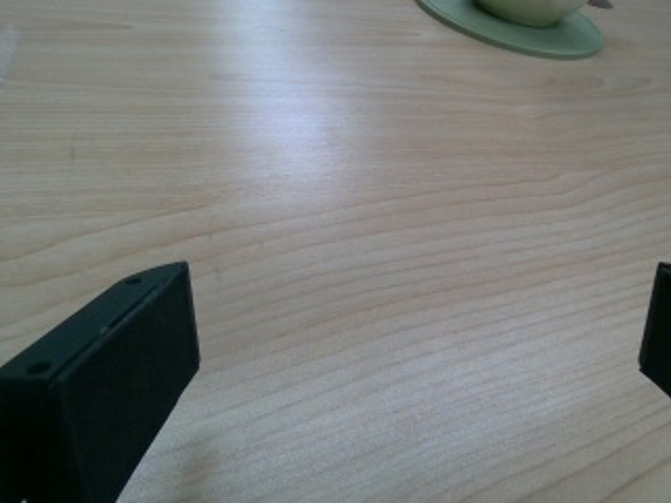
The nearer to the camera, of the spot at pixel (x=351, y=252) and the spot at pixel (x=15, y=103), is the spot at pixel (x=351, y=252).
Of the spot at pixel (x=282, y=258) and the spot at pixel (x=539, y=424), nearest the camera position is the spot at pixel (x=539, y=424).
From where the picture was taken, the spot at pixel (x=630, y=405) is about 0.133 metres away.
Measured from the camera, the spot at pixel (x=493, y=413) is 0.127 metres away.
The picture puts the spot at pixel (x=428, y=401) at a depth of 0.128 metres.
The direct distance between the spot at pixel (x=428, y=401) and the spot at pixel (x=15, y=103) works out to 0.196 metres.
